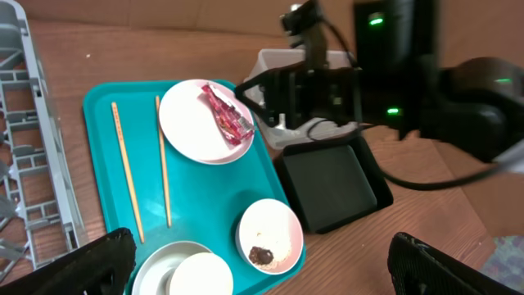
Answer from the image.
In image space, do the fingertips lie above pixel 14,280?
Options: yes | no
yes
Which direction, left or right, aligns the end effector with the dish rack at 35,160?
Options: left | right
left
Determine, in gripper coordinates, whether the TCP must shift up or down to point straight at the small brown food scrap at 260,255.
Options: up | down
down
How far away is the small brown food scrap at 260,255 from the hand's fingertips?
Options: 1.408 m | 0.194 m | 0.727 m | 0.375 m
0.375 m
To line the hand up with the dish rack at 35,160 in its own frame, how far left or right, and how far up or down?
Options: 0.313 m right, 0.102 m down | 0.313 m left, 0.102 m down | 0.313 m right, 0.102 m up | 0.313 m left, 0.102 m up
0.313 m left, 0.102 m down
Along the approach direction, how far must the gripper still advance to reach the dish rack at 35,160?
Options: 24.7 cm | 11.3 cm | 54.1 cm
24.7 cm
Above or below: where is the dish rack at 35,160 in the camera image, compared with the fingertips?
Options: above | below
above
